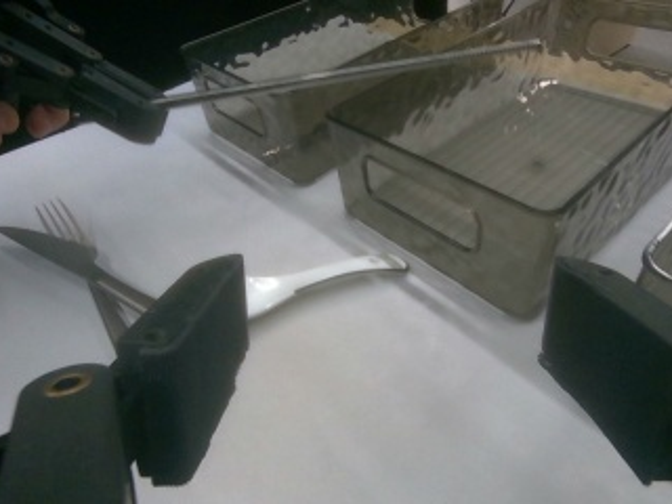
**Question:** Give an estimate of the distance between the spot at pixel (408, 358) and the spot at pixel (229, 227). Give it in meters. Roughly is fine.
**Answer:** 0.17 m.

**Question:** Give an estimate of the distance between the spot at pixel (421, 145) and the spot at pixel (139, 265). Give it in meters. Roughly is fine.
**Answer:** 0.22 m.

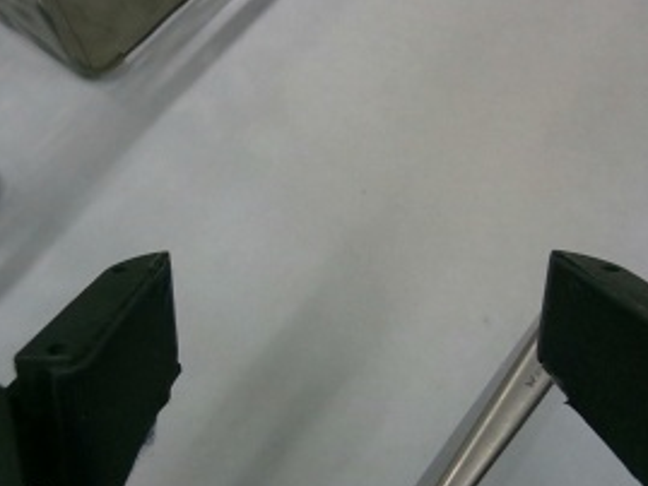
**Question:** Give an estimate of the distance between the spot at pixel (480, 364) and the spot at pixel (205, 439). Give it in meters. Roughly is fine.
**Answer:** 0.08 m.

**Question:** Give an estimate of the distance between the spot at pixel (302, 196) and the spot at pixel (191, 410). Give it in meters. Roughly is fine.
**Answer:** 0.07 m.

